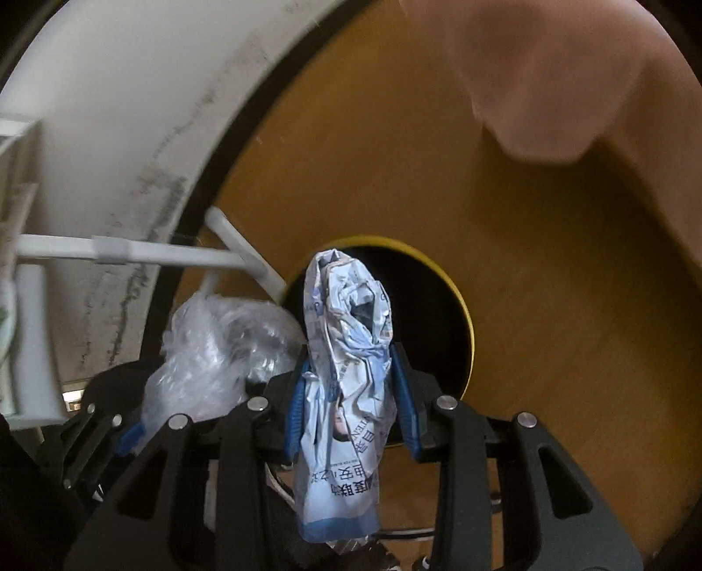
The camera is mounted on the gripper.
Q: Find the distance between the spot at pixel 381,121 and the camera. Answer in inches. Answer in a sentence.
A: The range from the camera to the spot at pixel 381,121 is 21.2 inches.
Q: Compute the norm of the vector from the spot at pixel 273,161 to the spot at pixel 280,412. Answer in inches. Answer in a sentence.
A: The straight-line distance between the spot at pixel 273,161 and the spot at pixel 280,412 is 28.5 inches.
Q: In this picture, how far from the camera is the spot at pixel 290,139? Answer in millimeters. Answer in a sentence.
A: Relative to the camera, the spot at pixel 290,139 sits at a depth of 637 millimeters.
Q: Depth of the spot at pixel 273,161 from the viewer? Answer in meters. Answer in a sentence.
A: The distance from the camera to the spot at pixel 273,161 is 0.658 meters.
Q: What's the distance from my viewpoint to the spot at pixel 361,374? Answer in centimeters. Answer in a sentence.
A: The spot at pixel 361,374 sits 11.0 centimeters from the camera.
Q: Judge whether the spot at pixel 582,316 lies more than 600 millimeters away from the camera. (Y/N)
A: N.
